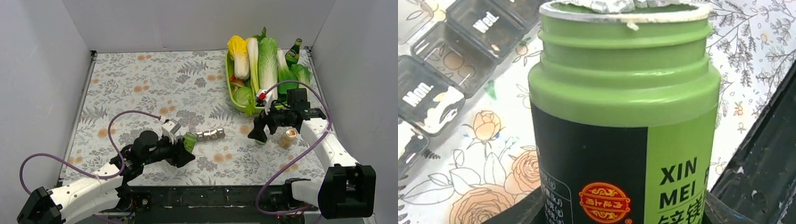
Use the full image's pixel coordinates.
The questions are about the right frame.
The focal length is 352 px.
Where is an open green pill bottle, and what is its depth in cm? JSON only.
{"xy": [625, 187], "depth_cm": 8.0}
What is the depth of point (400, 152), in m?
0.172
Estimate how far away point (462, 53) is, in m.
0.206
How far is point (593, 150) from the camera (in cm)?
7.7
